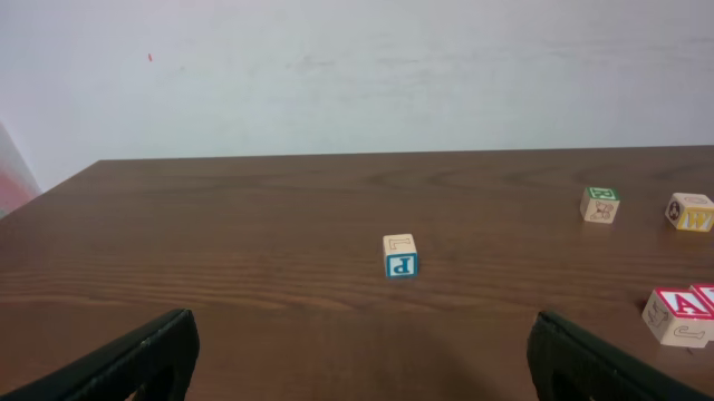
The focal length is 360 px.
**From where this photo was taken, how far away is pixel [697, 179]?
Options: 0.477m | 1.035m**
0.477m

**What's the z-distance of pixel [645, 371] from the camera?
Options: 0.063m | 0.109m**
0.063m

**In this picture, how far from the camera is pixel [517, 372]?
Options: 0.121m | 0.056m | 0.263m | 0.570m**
0.263m

